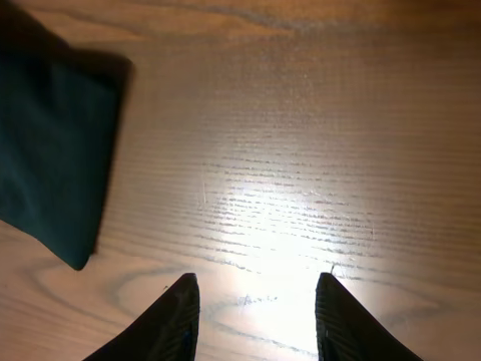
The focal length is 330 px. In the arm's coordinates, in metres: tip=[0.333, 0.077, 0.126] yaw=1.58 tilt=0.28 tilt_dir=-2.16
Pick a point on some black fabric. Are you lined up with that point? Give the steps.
Black fabric: pixel (31, 109)
Where the gripper would land: (306, 178)
Error right in the picture ≈ -0.210 m
Error up in the picture ≈ 0.043 m
Picture right, in the arm's axes = (cos(yaw), sin(yaw)) = (cos(1.58), sin(1.58)) = (-0.009, 1.000)
Picture up, in the arm's axes = (-sin(yaw), cos(yaw)) = (-1.000, -0.009)
Move = error right * picture right + error up * picture up = -0.210 * (-0.009, 1.000) + 0.043 * (-1.000, -0.009) = (-0.041, -0.210) m
New position = tip + move = (0.333, 0.077) + (-0.041, -0.210) = (0.292, -0.133) m
Distance to move = sqrt((-0.041)^2 + (-0.210)^2) = 0.214 m
Lined up (within 0.02 m)? 0.214 >= 0.02, so no
